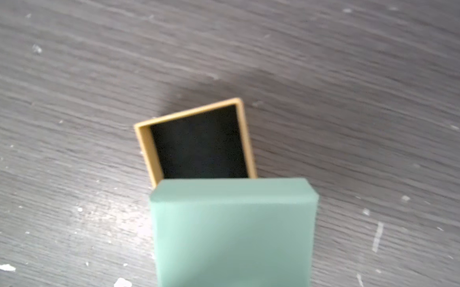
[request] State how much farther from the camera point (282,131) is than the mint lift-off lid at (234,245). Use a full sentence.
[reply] The range offset of point (282,131) beyond the mint lift-off lid at (234,245) is 6.4 centimeters.
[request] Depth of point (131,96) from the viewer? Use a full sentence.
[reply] In camera coordinates, point (131,96) has a depth of 14.6 centimeters.
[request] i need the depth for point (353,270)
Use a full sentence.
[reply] From where the picture was taken, point (353,270) is about 14.7 centimeters away.
